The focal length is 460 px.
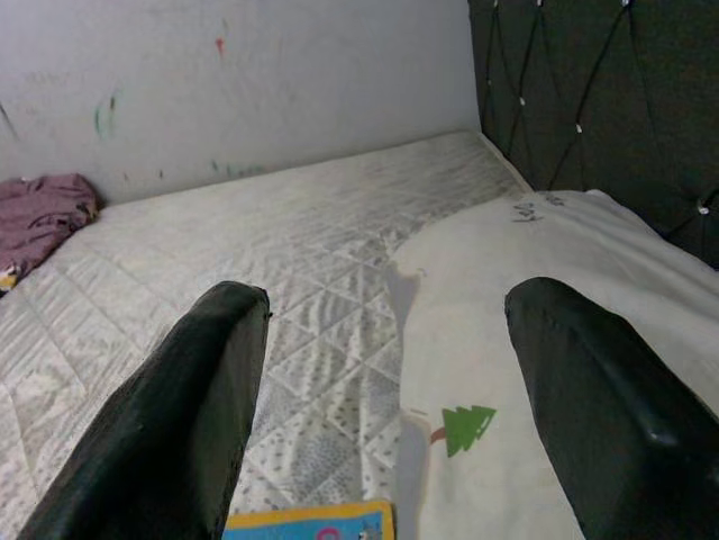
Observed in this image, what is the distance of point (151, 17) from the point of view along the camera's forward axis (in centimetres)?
125.8

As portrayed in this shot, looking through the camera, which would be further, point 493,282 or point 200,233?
point 200,233

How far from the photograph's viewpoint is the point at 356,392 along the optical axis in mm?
586

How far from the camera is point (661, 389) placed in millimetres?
63

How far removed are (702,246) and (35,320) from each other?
1.13 metres

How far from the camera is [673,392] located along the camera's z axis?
0.06 meters

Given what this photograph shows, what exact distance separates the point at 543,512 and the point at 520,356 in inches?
9.00

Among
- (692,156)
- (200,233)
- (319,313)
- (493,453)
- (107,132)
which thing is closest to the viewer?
(493,453)

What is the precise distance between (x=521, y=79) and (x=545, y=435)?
91.7cm

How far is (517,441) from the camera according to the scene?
0.31 m

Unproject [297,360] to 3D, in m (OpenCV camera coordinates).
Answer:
(-0.089, 0.134, 0.659)

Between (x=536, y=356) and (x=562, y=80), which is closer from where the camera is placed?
(x=536, y=356)

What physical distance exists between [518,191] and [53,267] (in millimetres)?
1152

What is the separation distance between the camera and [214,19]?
1253 millimetres

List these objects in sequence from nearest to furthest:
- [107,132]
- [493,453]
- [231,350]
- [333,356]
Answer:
[231,350] < [493,453] < [333,356] < [107,132]

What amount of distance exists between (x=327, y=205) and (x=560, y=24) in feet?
2.01

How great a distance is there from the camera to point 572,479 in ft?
0.26

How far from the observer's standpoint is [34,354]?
0.83 metres

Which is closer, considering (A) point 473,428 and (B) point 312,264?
(A) point 473,428

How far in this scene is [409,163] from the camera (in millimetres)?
1219

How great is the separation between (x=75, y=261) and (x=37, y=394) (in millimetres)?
541

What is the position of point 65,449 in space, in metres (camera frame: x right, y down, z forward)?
(-0.387, 0.239, 0.605)

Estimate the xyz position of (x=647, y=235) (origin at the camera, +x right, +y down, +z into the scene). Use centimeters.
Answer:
(28.2, -3.1, 44.4)
